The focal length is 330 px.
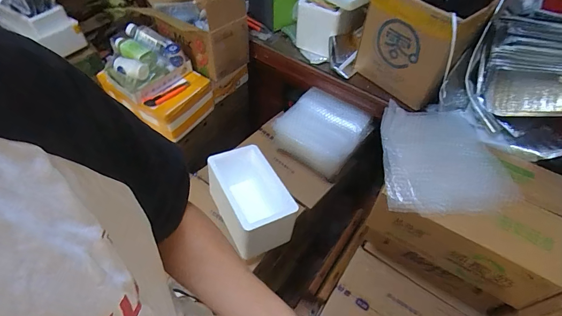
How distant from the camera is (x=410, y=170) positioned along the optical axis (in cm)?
77.4

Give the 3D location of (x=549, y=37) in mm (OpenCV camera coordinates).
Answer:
(592, -266, 722)

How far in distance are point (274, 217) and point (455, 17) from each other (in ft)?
2.11

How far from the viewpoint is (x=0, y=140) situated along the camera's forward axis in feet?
0.62

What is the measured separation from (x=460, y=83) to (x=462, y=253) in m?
0.51

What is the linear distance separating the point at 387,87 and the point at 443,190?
395 millimetres

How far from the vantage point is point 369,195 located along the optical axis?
141.5 cm

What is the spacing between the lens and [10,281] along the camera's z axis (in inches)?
6.91

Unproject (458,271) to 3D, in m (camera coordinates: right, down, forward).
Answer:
(0.431, 0.274, 0.792)

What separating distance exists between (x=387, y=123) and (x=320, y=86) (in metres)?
0.37

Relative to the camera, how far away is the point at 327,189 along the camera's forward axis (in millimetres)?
1122

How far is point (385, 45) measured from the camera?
37.06 inches

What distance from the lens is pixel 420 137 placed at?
0.83 m

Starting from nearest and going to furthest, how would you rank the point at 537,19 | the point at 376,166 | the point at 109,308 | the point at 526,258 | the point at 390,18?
the point at 109,308
the point at 526,258
the point at 537,19
the point at 390,18
the point at 376,166

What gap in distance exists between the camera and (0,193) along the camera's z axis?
0.606ft

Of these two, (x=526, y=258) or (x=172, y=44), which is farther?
(x=172, y=44)

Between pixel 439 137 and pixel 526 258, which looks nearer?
pixel 526 258

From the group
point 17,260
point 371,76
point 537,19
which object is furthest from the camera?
point 371,76

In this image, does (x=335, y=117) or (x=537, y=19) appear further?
(x=335, y=117)

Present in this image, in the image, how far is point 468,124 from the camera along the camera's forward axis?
894 millimetres

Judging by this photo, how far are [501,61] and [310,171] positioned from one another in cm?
62.2

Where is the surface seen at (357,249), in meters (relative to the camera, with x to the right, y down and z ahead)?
(0.239, 0.284, 1.019)

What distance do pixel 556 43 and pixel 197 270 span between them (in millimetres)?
862
